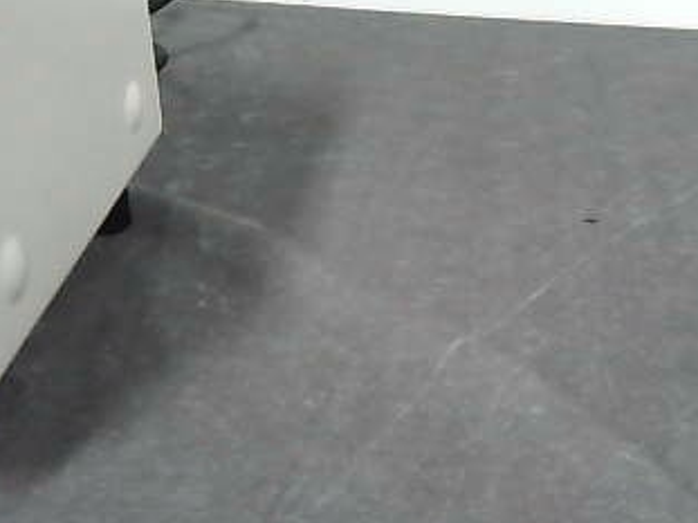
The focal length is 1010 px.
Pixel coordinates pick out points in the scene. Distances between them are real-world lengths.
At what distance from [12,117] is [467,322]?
6.55 inches

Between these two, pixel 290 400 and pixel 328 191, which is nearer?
pixel 290 400

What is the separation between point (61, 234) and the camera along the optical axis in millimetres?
332

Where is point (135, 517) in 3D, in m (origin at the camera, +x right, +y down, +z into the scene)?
(-0.059, 0.071, 0.286)

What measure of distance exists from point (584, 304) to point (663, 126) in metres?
0.192

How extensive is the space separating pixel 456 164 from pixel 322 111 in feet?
0.298

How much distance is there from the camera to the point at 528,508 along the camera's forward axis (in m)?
0.286

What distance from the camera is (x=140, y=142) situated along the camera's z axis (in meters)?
0.409

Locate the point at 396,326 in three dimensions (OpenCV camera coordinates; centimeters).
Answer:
(1.7, 2.4, 36.7)

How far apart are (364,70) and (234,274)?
0.232 meters

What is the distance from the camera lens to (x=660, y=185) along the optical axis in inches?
18.56

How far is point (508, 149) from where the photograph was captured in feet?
1.647

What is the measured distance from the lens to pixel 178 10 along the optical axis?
676mm

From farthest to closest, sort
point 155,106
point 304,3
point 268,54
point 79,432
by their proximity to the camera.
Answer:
point 304,3 > point 268,54 > point 155,106 > point 79,432

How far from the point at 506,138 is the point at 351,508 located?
0.276 meters

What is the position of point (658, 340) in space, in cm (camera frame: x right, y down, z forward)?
(11.3, 2.8, 35.9)

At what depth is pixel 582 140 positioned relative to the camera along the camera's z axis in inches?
20.27

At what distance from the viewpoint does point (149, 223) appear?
0.432 m

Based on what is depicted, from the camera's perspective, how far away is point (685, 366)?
345 mm

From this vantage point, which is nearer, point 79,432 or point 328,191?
point 79,432

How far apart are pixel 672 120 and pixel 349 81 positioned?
0.180 meters

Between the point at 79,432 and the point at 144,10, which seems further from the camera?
the point at 144,10

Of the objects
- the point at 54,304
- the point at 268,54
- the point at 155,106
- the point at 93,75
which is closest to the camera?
the point at 93,75
